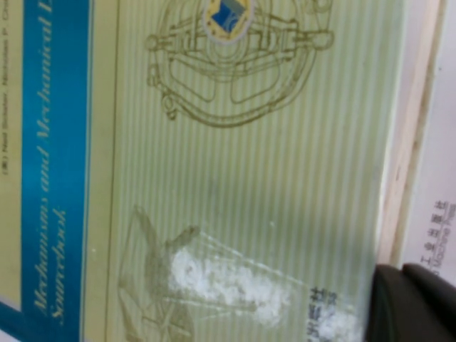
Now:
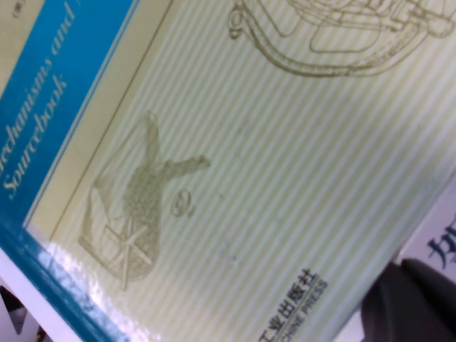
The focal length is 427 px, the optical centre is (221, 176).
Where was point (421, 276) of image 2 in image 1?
on the gripper
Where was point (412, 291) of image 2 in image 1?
on the gripper
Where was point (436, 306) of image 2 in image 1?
on the gripper
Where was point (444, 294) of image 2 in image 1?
on the gripper
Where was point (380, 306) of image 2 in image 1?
on the gripper
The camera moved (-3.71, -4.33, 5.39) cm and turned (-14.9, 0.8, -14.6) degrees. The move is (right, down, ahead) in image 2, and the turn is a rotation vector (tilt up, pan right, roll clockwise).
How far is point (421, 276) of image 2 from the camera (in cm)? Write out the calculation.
Same point in image 1: it moves with the camera, so can't triangulate
Depth ≈ 10.4 cm
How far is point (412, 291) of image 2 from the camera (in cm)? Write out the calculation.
Same point in image 1: it moves with the camera, so can't triangulate
Depth ≈ 9.6 cm
